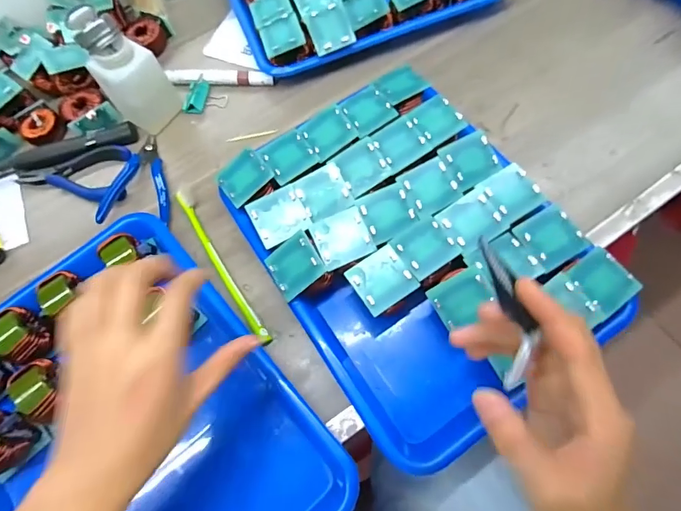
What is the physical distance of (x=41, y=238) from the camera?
1.426 ft

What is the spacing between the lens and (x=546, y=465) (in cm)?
18.4

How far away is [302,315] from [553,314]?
21.2cm

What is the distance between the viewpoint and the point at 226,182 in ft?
1.235

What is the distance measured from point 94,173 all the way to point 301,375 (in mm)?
324

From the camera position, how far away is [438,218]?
35.1 centimetres

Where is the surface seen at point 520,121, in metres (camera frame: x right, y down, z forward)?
(0.201, -0.150, 0.450)

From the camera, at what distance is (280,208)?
36.2 cm

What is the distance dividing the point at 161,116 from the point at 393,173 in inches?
10.92

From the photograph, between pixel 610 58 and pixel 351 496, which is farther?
pixel 610 58

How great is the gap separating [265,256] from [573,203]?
30.5 centimetres

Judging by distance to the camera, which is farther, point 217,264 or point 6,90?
point 6,90

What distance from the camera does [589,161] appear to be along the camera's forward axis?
0.425 meters

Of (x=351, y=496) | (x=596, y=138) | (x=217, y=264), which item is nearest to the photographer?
(x=351, y=496)

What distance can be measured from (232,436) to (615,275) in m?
0.342

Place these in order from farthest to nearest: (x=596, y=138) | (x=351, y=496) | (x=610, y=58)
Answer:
(x=610, y=58) → (x=596, y=138) → (x=351, y=496)

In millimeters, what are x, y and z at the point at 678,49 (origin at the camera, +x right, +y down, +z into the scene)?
(405, -246, 482)

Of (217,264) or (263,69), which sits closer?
(217,264)

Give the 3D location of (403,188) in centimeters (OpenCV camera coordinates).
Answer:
(5.6, -6.0, 36.2)

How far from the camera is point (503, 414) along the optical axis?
7.47 inches

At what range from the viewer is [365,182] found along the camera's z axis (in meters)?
0.370

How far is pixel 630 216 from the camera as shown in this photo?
0.393 meters
